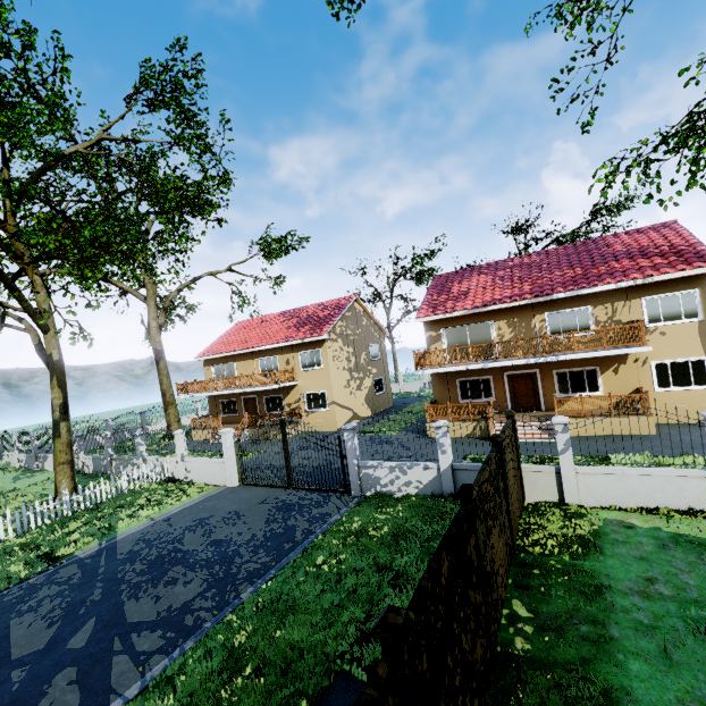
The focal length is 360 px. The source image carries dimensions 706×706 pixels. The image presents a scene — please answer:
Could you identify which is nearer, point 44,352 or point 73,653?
point 73,653

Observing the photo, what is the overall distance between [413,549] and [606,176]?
650 inches

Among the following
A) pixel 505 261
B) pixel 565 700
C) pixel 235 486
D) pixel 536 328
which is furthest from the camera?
pixel 505 261

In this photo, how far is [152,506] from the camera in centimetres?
1492

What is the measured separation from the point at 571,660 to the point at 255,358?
86.2 ft

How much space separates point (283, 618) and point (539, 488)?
24.5 ft

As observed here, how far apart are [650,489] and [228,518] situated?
12.4m

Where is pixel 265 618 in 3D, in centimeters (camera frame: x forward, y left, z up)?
(706, 171, -516)

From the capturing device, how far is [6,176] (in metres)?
16.1

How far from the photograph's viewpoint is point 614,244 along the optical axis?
19.8 metres

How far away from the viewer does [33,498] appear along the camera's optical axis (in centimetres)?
1762

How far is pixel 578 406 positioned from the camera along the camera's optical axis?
18.3 metres

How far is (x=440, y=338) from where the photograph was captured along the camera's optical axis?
70.6ft

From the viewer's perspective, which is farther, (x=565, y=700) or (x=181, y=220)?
(x=181, y=220)

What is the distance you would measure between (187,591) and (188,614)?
914 mm

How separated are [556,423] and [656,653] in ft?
17.7

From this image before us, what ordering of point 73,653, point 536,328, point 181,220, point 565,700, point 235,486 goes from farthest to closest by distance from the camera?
point 181,220, point 536,328, point 235,486, point 73,653, point 565,700

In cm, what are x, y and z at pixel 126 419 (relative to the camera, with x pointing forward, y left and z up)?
(5280, 3288, -968)

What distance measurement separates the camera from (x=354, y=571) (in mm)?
8121

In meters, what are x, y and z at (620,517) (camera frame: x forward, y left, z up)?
(8.74, -6.44, -3.96)

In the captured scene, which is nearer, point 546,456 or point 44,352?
point 546,456

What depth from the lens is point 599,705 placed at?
4.50 meters

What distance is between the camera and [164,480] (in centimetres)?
1791
